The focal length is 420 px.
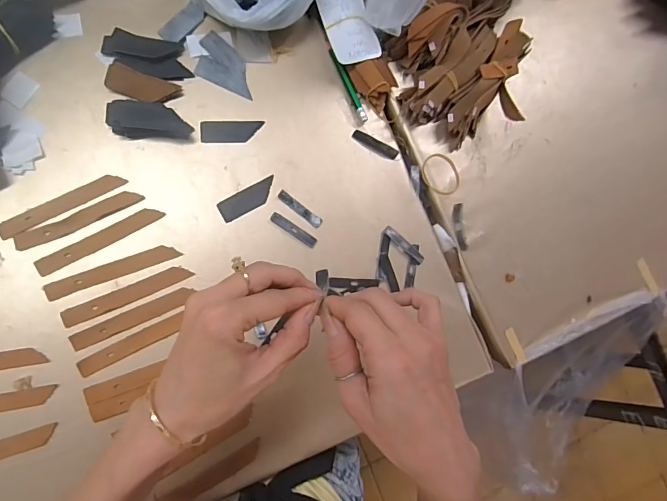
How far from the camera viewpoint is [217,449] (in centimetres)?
39.0

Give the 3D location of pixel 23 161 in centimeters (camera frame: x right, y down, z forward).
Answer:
(-29.9, -8.6, 37.4)

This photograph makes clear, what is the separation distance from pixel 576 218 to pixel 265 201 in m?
0.355

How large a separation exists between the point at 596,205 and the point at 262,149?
387mm

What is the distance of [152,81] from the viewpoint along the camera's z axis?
1.313 feet

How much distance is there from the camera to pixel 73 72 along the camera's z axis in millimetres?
391

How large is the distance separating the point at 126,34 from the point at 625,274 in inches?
23.95

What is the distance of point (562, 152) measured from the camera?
1.680 ft

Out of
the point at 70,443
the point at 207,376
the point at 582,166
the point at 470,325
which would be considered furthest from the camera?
the point at 582,166

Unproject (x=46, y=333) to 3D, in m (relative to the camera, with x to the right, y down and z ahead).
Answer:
(-0.267, 0.077, 0.363)

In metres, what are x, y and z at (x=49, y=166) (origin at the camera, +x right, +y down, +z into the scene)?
(-0.278, -0.082, 0.381)

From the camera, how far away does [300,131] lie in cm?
44.3

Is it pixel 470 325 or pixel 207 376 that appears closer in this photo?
pixel 207 376

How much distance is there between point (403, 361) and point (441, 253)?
0.798ft

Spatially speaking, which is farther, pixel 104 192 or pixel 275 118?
pixel 275 118

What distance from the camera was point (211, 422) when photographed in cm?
24.6

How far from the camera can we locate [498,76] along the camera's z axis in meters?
0.464

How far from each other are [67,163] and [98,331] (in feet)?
0.546

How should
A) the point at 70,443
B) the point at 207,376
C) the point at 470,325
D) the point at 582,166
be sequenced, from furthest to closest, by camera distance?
the point at 582,166 → the point at 470,325 → the point at 70,443 → the point at 207,376

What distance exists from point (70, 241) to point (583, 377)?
713mm

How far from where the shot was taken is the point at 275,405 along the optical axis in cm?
41.0

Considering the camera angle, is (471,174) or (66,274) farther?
(471,174)

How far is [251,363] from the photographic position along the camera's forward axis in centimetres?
24.8
